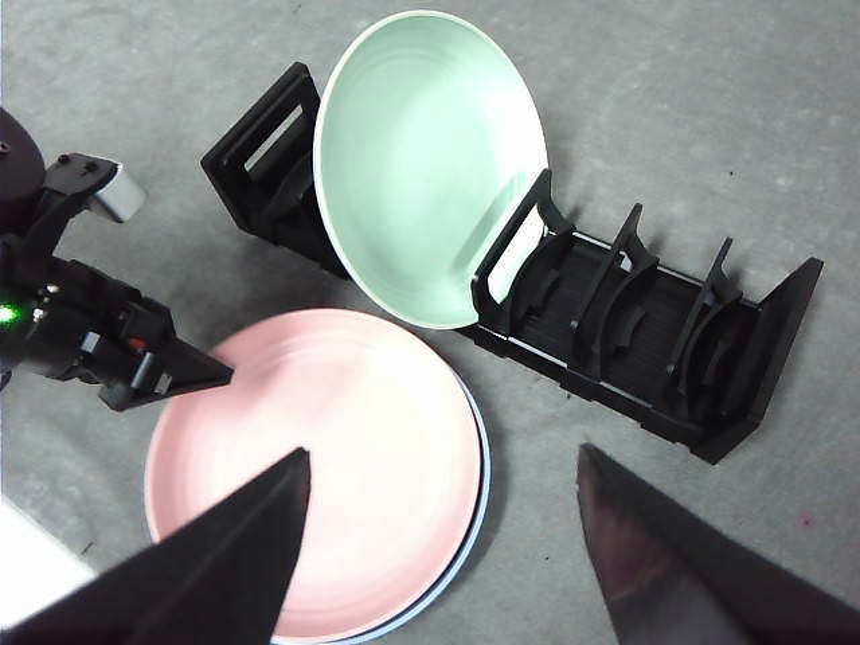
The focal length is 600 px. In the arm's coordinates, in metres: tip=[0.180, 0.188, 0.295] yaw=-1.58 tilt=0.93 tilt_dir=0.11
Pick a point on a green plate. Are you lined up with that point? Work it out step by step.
Green plate: at (432, 148)
Going straight down, the gripper lands at: (506, 618)
Offset right in the picture ≈ -0.034 m
Offset up in the picture ≈ 0.279 m
Picture right, in the arm's axes = (cos(yaw), sin(yaw)) = (cos(-1.58), sin(-1.58)) = (-0.009, -1.000)
Picture up, in the arm's axes = (-sin(yaw), cos(yaw)) = (1.000, -0.009)
Move = offset right × picture right + offset up × picture up = -0.034 × (-0.009, -1.000) + 0.279 × (1.000, -0.009) = (0.279, 0.031) m
Target = tip + move = (0.180, 0.188) + (0.279, 0.031) = (0.459, 0.219) m
Distance to move = √(0.279² + 0.031²) = 0.281 m
Lined up (within 0.02 m)? 0.281 ≥ 0.02, so no
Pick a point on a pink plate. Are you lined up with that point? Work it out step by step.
Pink plate: at (339, 383)
Going straight down, the gripper lands at: (506, 618)
Offset right in the picture ≈ -0.109 m
Offset up in the picture ≈ 0.145 m
Picture right, in the arm's axes = (cos(yaw), sin(yaw)) = (cos(-1.58), sin(-1.58)) = (-0.009, -1.000)
Picture up, in the arm's axes = (-sin(yaw), cos(yaw)) = (1.000, -0.009)
Move = offset right × picture right + offset up × picture up = -0.109 × (-0.009, -1.000) + 0.145 × (1.000, -0.009) = (0.146, 0.108) m
Target = tip + move = (0.180, 0.188) + (0.146, 0.108) = (0.326, 0.296) m
Distance to move = √(0.146² + 0.108²) = 0.182 m
Lined up (within 0.02 m)? 0.182 ≥ 0.02, so no
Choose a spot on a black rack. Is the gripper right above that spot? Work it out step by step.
Black rack: at (659, 343)
Going straight down, the gripper lands at: (506, 618)
Offset right in the picture ≈ 0.113 m
Offset up in the picture ≈ 0.171 m
Picture right, in the arm's axes = (cos(yaw), sin(yaw)) = (cos(-1.58), sin(-1.58)) = (-0.009, -1.000)
Picture up, in the arm's axes = (-sin(yaw), cos(yaw)) = (1.000, -0.009)
Move = offset right × picture right + offset up × picture up = 0.113 × (-0.009, -1.000) + 0.171 × (1.000, -0.009) = (0.170, -0.115) m
Target = tip + move = (0.180, 0.188) + (0.170, -0.115) = (0.350, 0.073) m
Distance to move = √(0.170² + (-0.115)²) = 0.205 m
Lined up (within 0.02 m)? 0.205 ≥ 0.02, so no
